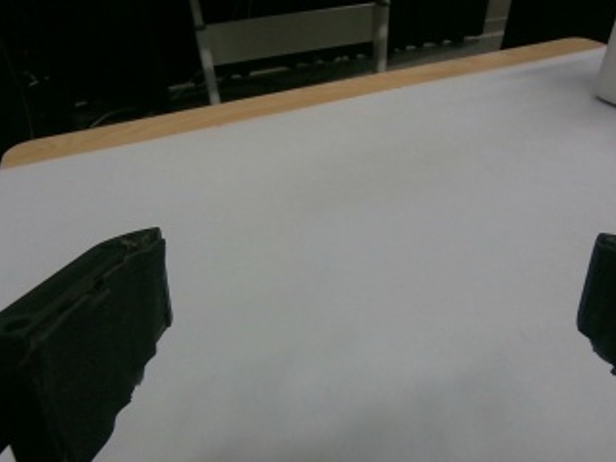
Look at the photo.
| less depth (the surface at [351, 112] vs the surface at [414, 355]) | the surface at [414, 355] |
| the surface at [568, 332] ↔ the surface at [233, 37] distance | 1690 millimeters |
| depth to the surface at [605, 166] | 318 millimeters |
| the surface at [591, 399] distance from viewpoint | 179 millimeters |
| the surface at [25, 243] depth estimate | 285 millimeters |
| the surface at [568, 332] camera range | 206 millimeters |
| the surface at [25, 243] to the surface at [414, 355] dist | 257 millimeters |
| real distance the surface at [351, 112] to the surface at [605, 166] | 226 millimeters |
